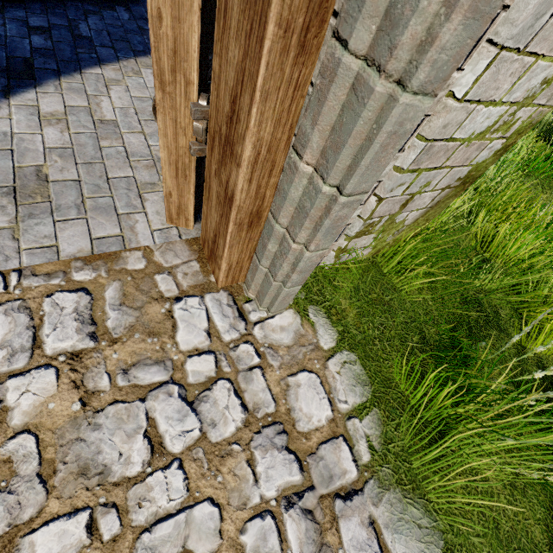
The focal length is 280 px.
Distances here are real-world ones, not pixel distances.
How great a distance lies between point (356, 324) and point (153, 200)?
5.98 feet

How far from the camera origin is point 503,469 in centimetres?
171

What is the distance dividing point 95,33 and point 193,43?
127 inches

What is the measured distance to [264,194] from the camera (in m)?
1.31

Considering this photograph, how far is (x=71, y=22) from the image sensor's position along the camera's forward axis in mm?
3131

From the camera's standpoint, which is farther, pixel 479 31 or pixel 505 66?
pixel 505 66

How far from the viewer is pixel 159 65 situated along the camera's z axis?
1.19 m

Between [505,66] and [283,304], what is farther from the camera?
[283,304]

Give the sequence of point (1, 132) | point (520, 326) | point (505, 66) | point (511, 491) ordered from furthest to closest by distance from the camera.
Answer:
1. point (520, 326)
2. point (1, 132)
3. point (511, 491)
4. point (505, 66)

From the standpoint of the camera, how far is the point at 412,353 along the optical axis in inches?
82.1

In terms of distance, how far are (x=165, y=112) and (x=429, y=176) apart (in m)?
1.49

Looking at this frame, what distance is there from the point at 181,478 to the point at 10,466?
73cm

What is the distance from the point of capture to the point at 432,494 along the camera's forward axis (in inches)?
64.7

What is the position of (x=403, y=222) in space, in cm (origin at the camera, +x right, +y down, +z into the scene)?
(95, -41, 209)

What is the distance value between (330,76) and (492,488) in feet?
8.14

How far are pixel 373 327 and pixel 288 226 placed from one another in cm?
121

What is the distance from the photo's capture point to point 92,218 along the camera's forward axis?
193 cm

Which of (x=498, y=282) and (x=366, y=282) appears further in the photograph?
(x=498, y=282)

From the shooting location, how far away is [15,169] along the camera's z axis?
197 cm

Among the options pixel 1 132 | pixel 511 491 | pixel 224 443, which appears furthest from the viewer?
pixel 1 132

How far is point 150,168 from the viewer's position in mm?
2314

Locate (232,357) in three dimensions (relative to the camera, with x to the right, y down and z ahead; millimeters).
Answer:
(-272, 504, 1724)

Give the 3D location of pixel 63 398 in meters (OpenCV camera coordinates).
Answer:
(-1.07, 0.62, 1.39)
